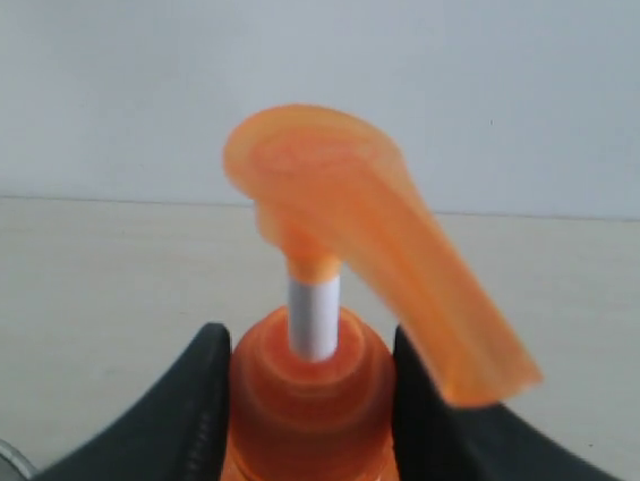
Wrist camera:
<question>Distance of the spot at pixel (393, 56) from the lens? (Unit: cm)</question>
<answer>45.2 centimeters</answer>
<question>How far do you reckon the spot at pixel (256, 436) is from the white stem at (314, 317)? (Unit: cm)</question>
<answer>2.2 centimeters</answer>
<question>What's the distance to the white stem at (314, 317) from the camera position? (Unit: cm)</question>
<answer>10.0 centimeters</answer>
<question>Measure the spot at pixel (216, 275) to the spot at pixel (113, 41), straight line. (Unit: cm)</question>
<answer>22.3 centimeters</answer>
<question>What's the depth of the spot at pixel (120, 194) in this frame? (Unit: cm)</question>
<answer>59.2 centimeters</answer>
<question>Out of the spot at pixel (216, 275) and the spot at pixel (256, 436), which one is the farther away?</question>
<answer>the spot at pixel (216, 275)</answer>
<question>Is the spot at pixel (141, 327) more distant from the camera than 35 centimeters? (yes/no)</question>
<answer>yes</answer>
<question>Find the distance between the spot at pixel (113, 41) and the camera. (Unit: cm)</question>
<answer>47.3 centimeters</answer>
